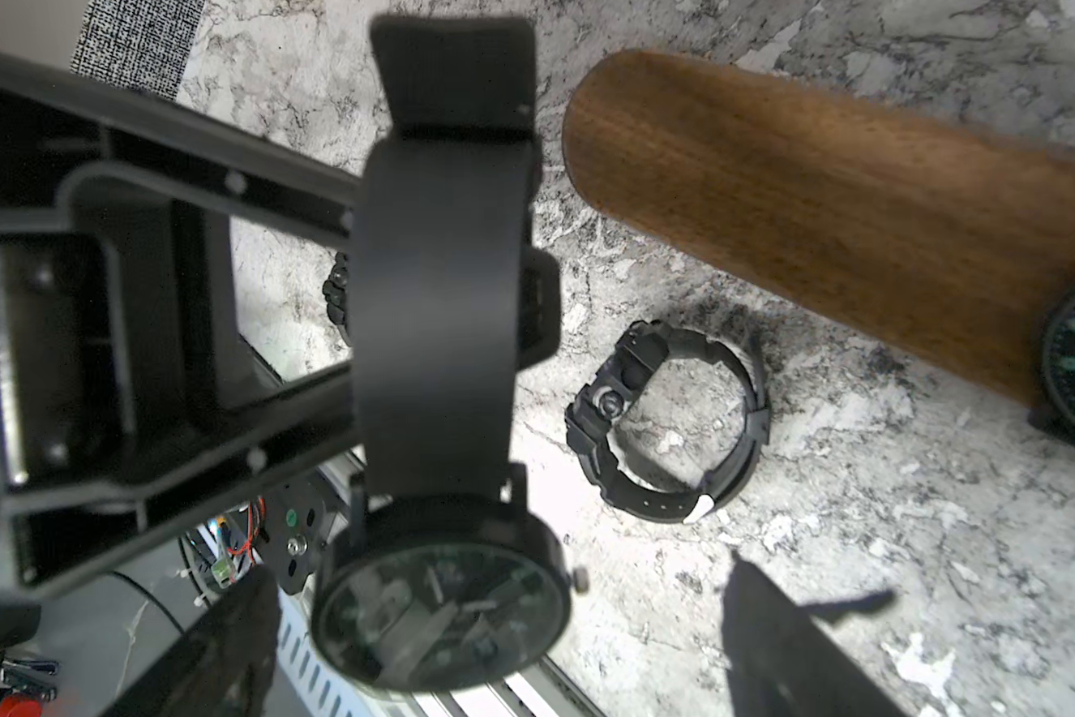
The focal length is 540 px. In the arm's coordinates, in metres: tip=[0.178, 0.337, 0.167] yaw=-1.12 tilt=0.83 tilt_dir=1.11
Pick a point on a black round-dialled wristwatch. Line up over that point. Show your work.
Black round-dialled wristwatch: pixel (443, 626)
Spot straight below the gripper: (506, 600)
Offset right in the image ≈ -0.004 m
Offset up in the image ≈ 0.000 m
Image right, in the arm's axes = (cos(yaw), sin(yaw)) = (cos(-1.12), sin(-1.12)) = (0.436, -0.900)
Image up, in the arm's axes = (-sin(yaw), cos(yaw)) = (0.900, 0.436)
Move = offset right × image right + offset up × image up = -0.004 × (0.436, -0.900) + 0.000 × (0.900, 0.436) = (-0.002, 0.004) m
Target = tip + move = (0.178, 0.337) + (-0.002, 0.004) = (0.176, 0.341) m
Length of the move = √((-0.002)² + 0.004²) = 0.004 m
Lined up already (within 0.02 m)? 0.004 < 0.02, so yes
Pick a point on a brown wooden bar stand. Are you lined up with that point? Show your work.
Brown wooden bar stand: pixel (841, 212)
Spot straight below the gripper: (506, 600)
Offset right in the image ≈ 0.052 m
Offset up in the image ≈ 0.074 m
Image right, in the arm's axes = (cos(yaw), sin(yaw)) = (cos(-1.12), sin(-1.12)) = (0.436, -0.900)
Image up, in the arm's axes = (-sin(yaw), cos(yaw)) = (0.900, 0.436)
Move = offset right × image right + offset up × image up = 0.052 × (0.436, -0.900) + 0.074 × (0.900, 0.436) = (0.089, -0.015) m
Target = tip + move = (0.178, 0.337) + (0.089, -0.015) = (0.267, 0.322) m
Length of the move = √(0.089² + (-0.015)²) = 0.090 m
Lined up (within 0.02 m)? 0.090 ≥ 0.02, so no
